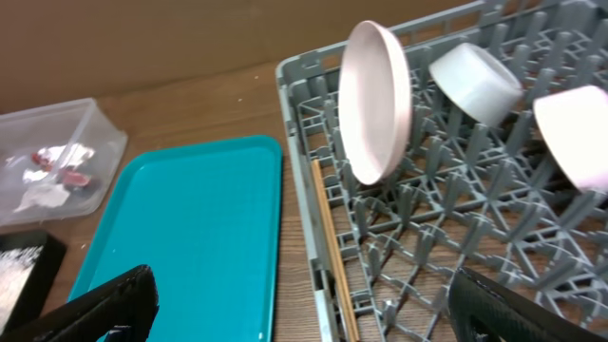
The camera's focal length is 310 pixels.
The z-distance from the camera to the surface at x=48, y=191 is 19.1 in.
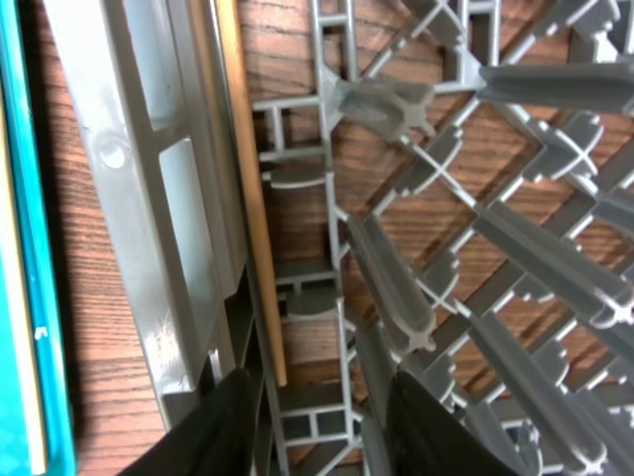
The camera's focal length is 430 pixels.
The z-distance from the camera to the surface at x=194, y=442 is 2.5 in.
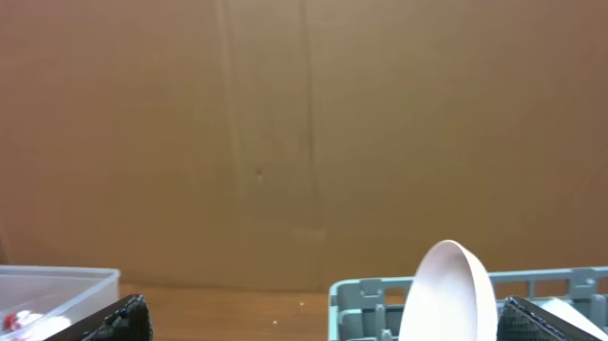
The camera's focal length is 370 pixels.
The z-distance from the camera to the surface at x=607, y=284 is 18.2 in.
